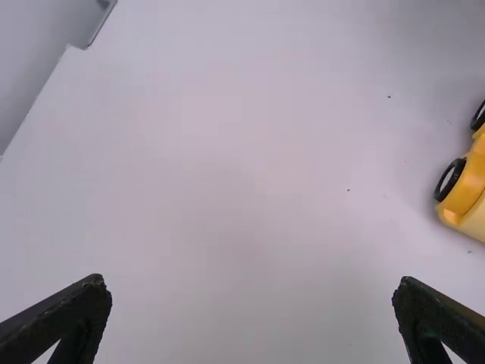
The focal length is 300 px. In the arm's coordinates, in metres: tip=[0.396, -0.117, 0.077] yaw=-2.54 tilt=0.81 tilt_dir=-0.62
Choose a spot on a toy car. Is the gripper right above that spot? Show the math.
Toy car: at (467, 187)
Going straight down, the gripper lands at: (307, 282)
Offset right in the picture ~ 0.091 m
Offset up in the picture ~ 0.047 m
Picture right, in the arm's axes = (cos(yaw), sin(yaw)) = (cos(-2.54), sin(-2.54)) = (-0.824, -0.566)
Picture up, in the arm's axes = (-sin(yaw), cos(yaw)) = (0.566, -0.824)
Move = offset right * picture right + offset up * picture up = 0.091 * (-0.824, -0.566) + 0.047 * (0.566, -0.824) = (-0.048, -0.090) m
New position = tip + move = (0.396, -0.117) + (-0.048, -0.090) = (0.348, -0.207) m
Distance to move = sqrt((-0.048)**2 + (-0.090)**2) = 0.102 m
Lined up (within 0.02 m)? 0.102 >= 0.02, so no
